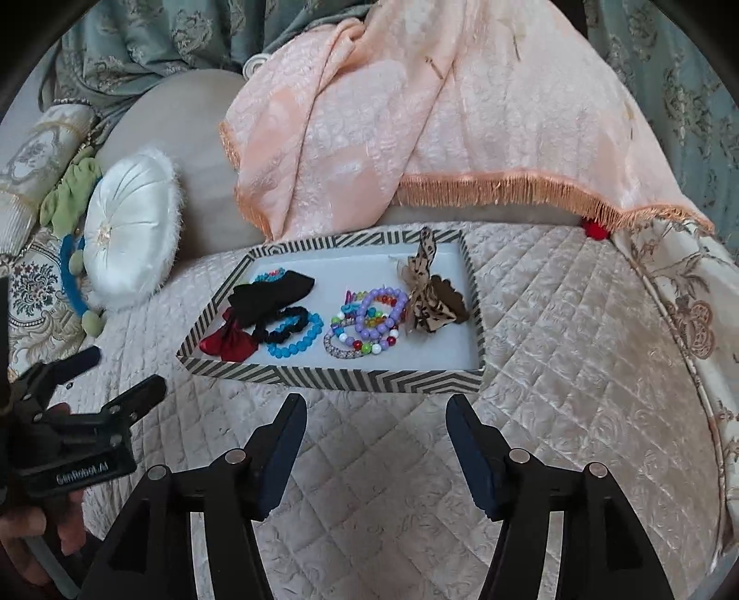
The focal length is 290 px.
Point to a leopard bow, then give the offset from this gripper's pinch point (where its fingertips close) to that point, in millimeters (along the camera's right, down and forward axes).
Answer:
[429, 295], offset (49, -65, 115)

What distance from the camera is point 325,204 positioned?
457mm

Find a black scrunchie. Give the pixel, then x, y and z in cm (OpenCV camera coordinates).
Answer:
(283, 323), at (-10.3, -0.5, 32.2)

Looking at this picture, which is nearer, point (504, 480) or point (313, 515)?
point (504, 480)

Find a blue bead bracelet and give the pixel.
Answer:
[299,346]

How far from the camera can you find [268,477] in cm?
7.1

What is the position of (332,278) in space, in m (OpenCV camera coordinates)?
(-0.053, -0.067, 0.377)

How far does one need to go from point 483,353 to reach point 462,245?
0.181 m

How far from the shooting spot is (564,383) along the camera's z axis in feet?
0.698

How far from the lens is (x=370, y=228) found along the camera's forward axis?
18.65 inches

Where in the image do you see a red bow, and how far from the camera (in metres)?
[229, 344], 0.304 metres

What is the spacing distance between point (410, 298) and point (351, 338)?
0.249 feet

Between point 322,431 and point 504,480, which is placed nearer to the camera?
point 504,480

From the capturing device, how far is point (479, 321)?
0.789 ft

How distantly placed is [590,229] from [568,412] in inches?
15.97

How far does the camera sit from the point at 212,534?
0.044 metres

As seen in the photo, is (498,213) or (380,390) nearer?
(380,390)

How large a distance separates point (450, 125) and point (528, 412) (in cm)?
39.7

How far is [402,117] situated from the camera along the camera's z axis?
0.336 meters

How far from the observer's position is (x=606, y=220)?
1.212 ft

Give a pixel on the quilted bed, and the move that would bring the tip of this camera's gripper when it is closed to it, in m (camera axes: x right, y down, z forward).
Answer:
(577, 369), offset (0.194, 0.003, 0.089)

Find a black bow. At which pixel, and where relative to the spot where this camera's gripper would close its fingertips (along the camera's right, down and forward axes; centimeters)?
(273, 293), offset (-11.2, -7.5, 17.8)

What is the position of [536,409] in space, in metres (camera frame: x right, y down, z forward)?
(0.138, 0.068, 0.203)
